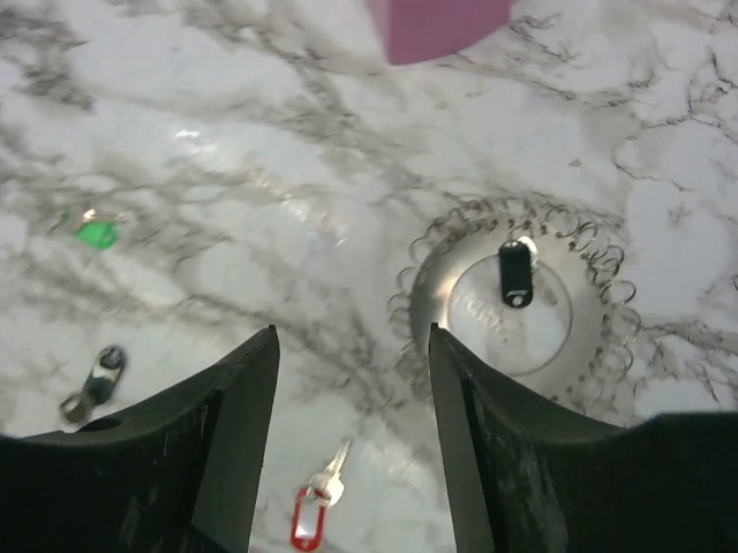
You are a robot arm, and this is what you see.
From the camera, how far is point <487, 320>?
Answer: About 0.32 m.
Estimate how far from the lens point <338, 58> is.
Answer: About 0.33 m.
Camera-to-point <526, 266> range?
Answer: About 0.32 m.
Does the gap between the lens and point <98, 113> exceed 0.8 m? Write 1 for yes and 0 for no.
Answer: 0
What's the camera depth reading for point <190, 176>?
Answer: About 0.34 m.
How far is point <83, 42> from where the picture was taken?
Answer: About 0.35 m.
What distance separates point <649, 97> from point <190, 176>?
Answer: About 0.34 m.
